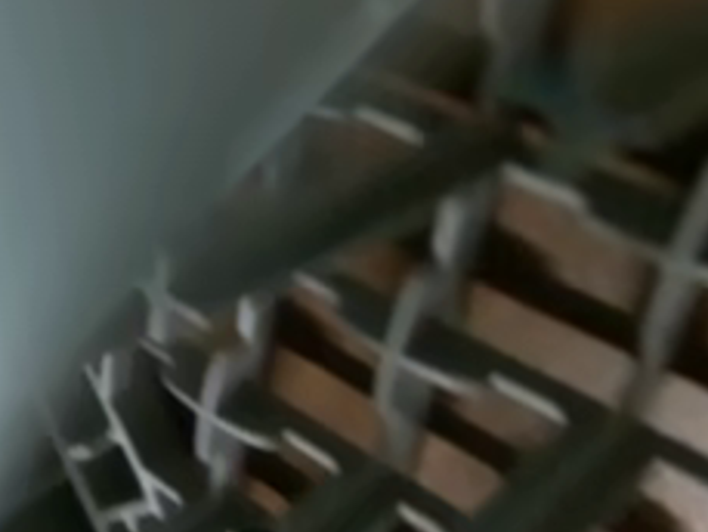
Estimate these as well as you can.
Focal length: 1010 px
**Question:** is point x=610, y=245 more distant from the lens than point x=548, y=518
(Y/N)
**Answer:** Y

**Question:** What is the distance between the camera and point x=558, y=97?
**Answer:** 18.2 centimeters

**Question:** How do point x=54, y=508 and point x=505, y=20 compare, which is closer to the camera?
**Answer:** point x=505, y=20

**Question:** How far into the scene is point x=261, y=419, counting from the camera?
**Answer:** 23.4 centimeters

